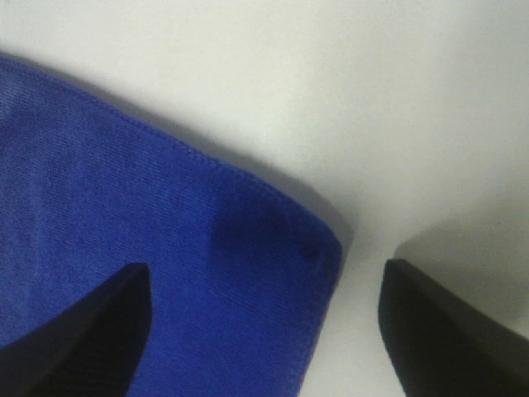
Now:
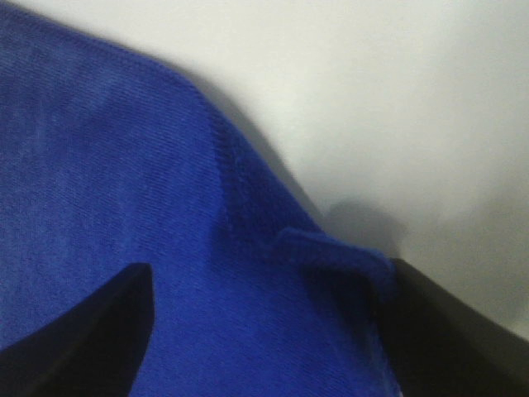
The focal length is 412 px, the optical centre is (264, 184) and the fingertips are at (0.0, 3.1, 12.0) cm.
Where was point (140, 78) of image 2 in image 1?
[35, 88]
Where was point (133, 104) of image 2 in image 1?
[34, 111]
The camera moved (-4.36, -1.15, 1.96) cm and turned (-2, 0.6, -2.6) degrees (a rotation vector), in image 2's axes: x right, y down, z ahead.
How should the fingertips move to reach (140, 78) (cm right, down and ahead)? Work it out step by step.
Match in image 1: (35, 88)
Lens distortion: small
Without the rotation = (35, 88) rotated by (2, -0.6, 2.6) degrees = (32, 62)
Parallax in x = 32 - 140 = -108 px
Pixels from centre = 32 - 264 = -232 px
Depth = (focal length × move right - pixels from centre × move ahead) / parallax = (412 × (-4.36) - (-232) × 1.96) / (-108) = (-1796.32 - (-454.72)) / (-108) = -1341.6 / (-108) = 12.4 cm
Right of the camera = (x - centre x) × depth / focal length = (140 - 264) × 12.4 / 412 = -3.7 cm
Down from the camera = (y - centre y) × depth / focal length = (78 - 184) × 12.4 / 412 = -3.2 cm
Offset = (right, down, depth) - fingertips = (-3.7, -3.2, 12.4) - (0.0, 3.1, 12.0) = (-3.7, -6.3, 0.4) cm
Would the fingertips close on that exact spot? no
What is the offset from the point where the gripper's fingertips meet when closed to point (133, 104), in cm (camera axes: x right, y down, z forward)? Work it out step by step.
Match in image 1: (34, 111)
Lens distortion: small
Without the rotation = (34, 111) rotated by (2, -0.6, 2.6) degrees = (31, 85)
Parallax in x = 31 - 133 = -102 px
Pixels from centre = 31 - 264 = -233 px
Depth = (focal length × move right - pixels from centre × move ahead) / parallax = (412 × (-4.36) - (-233) × 1.96) / (-102) = (-1796.32 - (-456.68)) / (-102) = -1339.64 / (-102) = 13.1 cm
Right of the camera = (x - centre x) × depth / focal length = (133 - 264) × 13.1 / 412 = -4.2 cm
Down from the camera = (y - centre y) × depth / focal length = (104 - 184) × 13.1 / 412 = -2.5 cm
Offset = (right, down, depth) - fingertips = (-4.2, -2.5, 13.1) - (0.0, 3.1, 12.0) = (-4.2, -5.6, 1.1) cm
Would the fingertips close on that exact spot? no
